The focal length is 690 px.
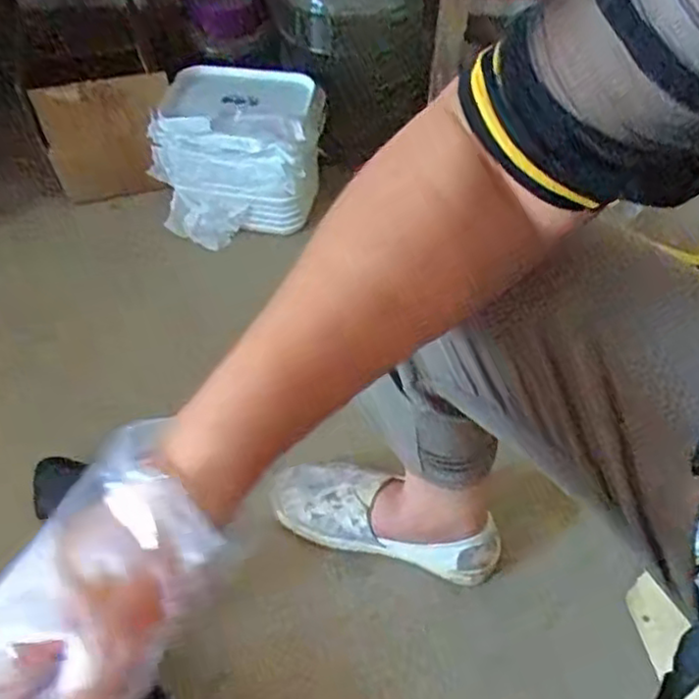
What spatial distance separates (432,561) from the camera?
695 mm

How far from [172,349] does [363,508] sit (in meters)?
0.569

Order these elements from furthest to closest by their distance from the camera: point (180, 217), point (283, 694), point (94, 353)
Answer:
point (94, 353)
point (180, 217)
point (283, 694)

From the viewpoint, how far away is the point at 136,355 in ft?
3.690

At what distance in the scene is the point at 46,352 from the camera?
1.069m

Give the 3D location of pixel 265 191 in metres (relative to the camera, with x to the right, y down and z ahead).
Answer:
(-0.114, -0.213, 0.932)

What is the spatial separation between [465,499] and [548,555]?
13.3 centimetres

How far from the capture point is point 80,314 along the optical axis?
104.3cm

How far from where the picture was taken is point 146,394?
117.8 cm

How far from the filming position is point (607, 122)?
269mm

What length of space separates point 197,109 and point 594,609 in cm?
75.5

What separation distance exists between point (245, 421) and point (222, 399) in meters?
0.013

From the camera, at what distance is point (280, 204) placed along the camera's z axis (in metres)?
0.958

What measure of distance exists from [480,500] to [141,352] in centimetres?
67.7

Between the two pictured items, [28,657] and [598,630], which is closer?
[28,657]

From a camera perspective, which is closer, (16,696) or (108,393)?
(16,696)

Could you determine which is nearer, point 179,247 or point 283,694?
point 283,694

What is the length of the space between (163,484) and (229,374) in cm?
5.2

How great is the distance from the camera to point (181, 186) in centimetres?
94.4

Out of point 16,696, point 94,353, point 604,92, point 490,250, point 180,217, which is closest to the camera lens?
point 16,696

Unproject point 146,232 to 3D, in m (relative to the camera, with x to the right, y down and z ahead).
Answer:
(-0.286, -0.165, 0.970)

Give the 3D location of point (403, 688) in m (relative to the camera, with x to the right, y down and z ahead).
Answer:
(0.051, 0.326, 0.662)

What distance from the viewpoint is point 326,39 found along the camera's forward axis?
0.992m
